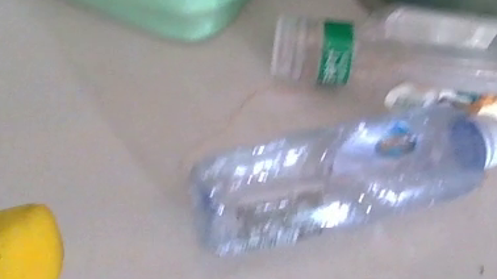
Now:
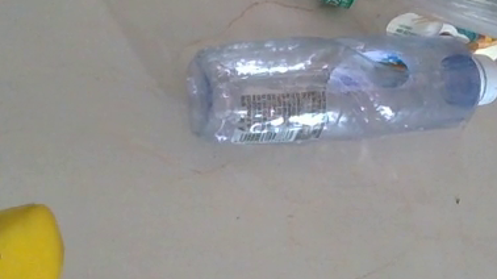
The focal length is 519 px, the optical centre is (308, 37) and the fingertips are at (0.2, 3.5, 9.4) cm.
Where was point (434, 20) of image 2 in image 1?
[431, 87]
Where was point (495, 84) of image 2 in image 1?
out of view
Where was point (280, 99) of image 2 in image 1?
[276, 205]
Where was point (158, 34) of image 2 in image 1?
[160, 143]
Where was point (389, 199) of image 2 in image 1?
out of view
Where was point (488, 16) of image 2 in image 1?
[486, 75]
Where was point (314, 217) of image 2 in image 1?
out of view
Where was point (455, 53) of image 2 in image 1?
[455, 122]
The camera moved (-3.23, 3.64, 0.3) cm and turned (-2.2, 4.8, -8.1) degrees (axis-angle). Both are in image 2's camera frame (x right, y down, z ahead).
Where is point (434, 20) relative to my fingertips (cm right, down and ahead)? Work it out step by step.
Match in image 1: (431, 87)
Lens distortion: small
Corrected for the turn = (431, 87) rotated by (2.2, -4.8, 8.1) degrees = (379, 80)
Disparity in y = 80 - 20 = 60 px
Pixels from centre = 80 - 37 = 43 px
Depth = (focal length * move down - pixels from centre * move ahead) / disparity = (519 * 3.64 - 43 * 0.3) / 60 = (1889.16 - 12.9) / 60 = 1876.26 / 60 = 31.3 cm
Right of the camera = (x - centre x) * depth / focal length = (434 - 308) * 31.3 / 519 = 7.6 cm
Down from the camera = (y - centre y) * depth / focal length = (20 - 37) * 31.3 / 519 = -1.0 cm
Offset = (right, down, depth) - fingertips = (7.6, -1.0, 31.3) - (0.2, 3.5, 9.4) = (7.4, -4.5, 21.9) cm
Is that point where the fingertips would close? no
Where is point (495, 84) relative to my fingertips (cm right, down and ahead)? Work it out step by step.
Match in image 1: out of view, so can't triangulate
Depth by eye ≈ 30.6 cm
Right of the camera = (x - centre x) * depth / focal length = (495 - 308) * 30.6 / 519 = 11.0 cm
Down from the camera = (y - centre y) * depth / focal length = (84 - 37) * 30.6 / 519 = 2.8 cm
Offset = (right, down, depth) - fingertips = (11.0, 2.8, 30.6) - (0.2, 3.5, 9.4) = (10.8, -0.7, 21.2) cm
Is that point where the fingertips would close? no
